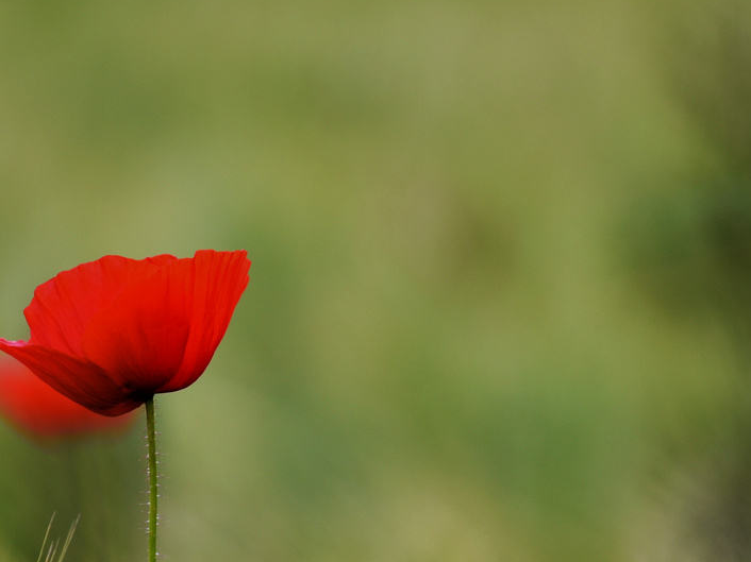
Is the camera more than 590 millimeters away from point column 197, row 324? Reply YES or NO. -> NO
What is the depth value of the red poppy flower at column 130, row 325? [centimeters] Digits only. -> 24.0
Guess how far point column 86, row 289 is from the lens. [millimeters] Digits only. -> 252
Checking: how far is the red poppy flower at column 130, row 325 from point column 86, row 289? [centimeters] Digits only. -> 1.7
